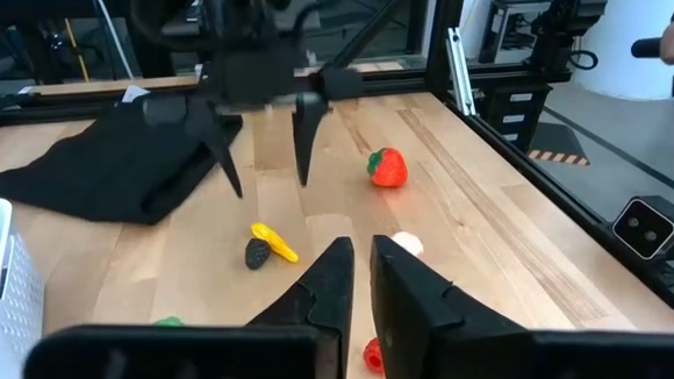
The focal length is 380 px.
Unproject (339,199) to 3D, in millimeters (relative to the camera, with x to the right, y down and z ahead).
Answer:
(3, 11, 427)

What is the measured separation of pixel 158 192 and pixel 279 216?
0.137 meters

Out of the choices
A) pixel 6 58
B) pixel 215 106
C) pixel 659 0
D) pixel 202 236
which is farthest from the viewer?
pixel 659 0

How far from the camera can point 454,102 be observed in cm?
64.1

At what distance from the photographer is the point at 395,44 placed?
3553 mm

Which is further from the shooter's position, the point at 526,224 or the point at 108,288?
the point at 526,224

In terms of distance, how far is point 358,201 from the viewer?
16.68 inches

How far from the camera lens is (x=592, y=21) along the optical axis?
66.1 cm

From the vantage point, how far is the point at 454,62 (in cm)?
62.4

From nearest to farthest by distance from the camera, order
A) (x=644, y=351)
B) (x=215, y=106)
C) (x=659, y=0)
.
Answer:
(x=644, y=351), (x=215, y=106), (x=659, y=0)

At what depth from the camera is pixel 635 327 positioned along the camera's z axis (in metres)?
0.300

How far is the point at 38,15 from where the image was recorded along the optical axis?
79.2cm

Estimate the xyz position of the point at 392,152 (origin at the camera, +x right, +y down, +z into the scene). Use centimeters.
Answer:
(6.2, -4.2, 43.2)

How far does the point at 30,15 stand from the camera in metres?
0.792

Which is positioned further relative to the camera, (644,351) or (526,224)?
(526,224)

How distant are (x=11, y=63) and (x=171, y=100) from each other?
302.9 cm

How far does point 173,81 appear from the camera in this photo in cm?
68.8

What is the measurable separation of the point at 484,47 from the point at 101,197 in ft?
12.068

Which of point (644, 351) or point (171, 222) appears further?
point (171, 222)

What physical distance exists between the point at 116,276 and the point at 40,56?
6.947 ft

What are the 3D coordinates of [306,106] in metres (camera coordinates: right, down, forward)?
(-0.027, -0.073, 0.329)

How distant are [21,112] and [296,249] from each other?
521mm

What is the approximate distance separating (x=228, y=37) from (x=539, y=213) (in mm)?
358
